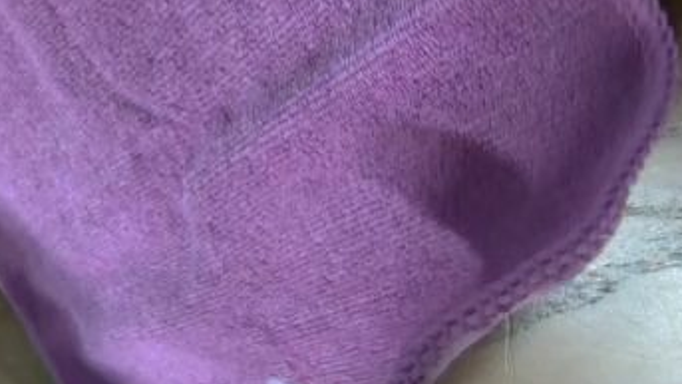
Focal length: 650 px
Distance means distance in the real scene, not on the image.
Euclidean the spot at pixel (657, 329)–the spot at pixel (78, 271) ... 8.2 inches.
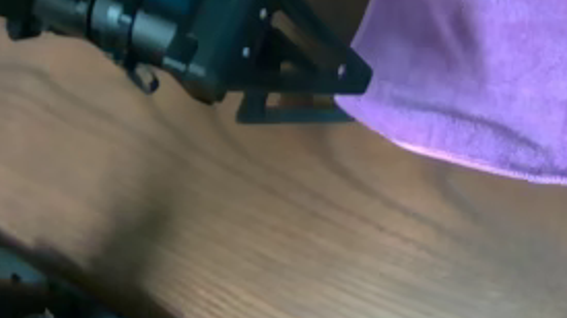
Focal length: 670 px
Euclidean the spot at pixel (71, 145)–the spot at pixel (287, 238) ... 10.3 inches.
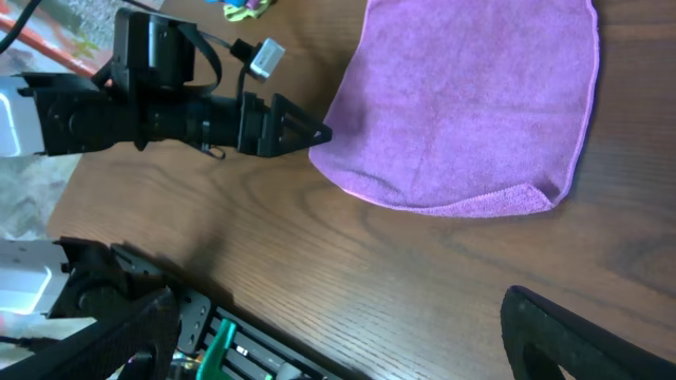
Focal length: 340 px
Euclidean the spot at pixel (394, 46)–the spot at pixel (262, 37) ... 10.9 inches.
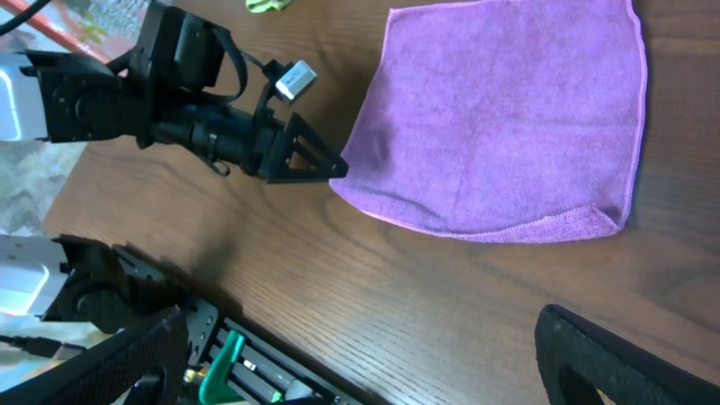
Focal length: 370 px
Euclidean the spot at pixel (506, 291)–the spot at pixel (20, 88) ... 15.9 inches.
